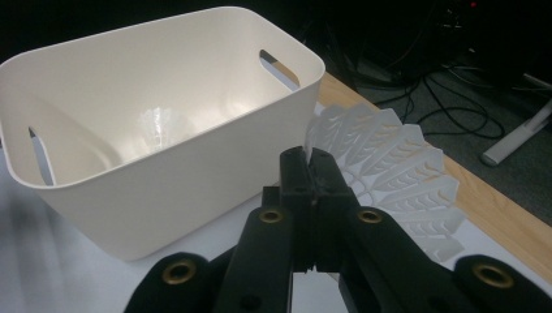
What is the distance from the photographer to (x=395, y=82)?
5.268ft

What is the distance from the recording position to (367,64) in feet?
5.283

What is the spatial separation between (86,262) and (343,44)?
151.7 centimetres

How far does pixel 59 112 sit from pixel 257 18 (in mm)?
242

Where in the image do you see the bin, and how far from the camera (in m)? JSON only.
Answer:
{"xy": [195, 170], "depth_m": 0.229}

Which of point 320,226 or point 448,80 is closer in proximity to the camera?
point 320,226

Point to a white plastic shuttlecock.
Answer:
(391, 176)

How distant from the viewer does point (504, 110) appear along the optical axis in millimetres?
1499

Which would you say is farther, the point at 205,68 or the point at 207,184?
the point at 205,68

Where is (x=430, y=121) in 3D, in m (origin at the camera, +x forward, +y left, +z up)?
(1.424, -0.783, 0.172)

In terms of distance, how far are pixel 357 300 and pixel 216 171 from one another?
0.645 feet

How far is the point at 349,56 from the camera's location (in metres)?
1.538

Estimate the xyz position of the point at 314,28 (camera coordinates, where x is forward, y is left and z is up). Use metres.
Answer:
(1.463, -0.202, 0.662)

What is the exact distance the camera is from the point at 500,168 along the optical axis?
1.230 metres

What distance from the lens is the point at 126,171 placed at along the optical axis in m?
0.186

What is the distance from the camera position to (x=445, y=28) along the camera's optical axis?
1.452 m

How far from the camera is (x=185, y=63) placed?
0.362 m

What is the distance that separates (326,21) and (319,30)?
0.058m

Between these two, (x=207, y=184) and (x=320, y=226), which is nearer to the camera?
(x=320, y=226)
